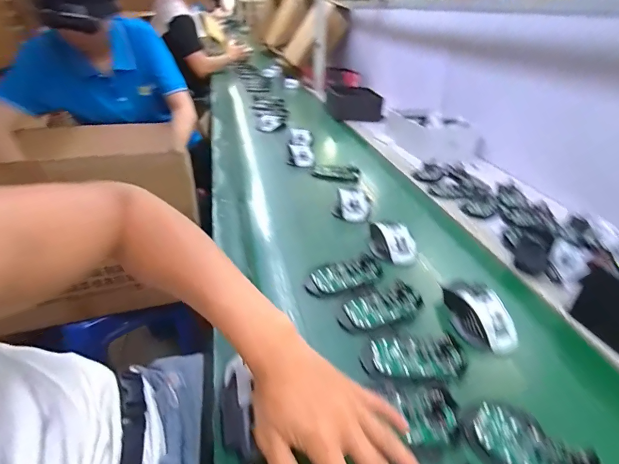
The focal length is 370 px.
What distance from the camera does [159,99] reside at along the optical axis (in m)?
1.160

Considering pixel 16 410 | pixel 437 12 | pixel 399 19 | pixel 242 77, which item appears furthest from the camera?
pixel 242 77

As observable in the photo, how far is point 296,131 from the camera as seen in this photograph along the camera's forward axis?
1.049 m

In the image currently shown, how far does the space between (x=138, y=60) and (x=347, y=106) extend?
0.671 metres

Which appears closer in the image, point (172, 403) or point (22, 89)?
point (172, 403)

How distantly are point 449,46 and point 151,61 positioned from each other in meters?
0.933

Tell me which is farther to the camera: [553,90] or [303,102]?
[303,102]

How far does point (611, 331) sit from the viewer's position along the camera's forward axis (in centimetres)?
49.9

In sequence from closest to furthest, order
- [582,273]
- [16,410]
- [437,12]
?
[16,410], [582,273], [437,12]

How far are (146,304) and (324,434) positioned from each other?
28.68 inches

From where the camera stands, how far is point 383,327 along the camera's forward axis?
1.469 feet

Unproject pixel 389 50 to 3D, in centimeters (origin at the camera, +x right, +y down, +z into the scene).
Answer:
(36.5, -81.4, 163.7)

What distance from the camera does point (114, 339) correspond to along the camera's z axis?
36.89 inches

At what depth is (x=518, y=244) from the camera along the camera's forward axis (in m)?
0.597

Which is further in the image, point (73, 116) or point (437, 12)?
point (437, 12)

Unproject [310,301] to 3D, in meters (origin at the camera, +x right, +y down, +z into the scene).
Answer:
(0.004, 0.096, 0.513)

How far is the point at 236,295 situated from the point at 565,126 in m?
1.050

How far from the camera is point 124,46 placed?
104.2 centimetres

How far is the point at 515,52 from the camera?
3.228 ft

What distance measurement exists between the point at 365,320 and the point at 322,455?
0.200 meters

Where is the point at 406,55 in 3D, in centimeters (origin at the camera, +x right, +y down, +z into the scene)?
(41.4, -74.4, 153.0)

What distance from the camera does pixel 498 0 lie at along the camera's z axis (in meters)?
0.973

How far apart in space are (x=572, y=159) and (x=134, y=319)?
1.220m
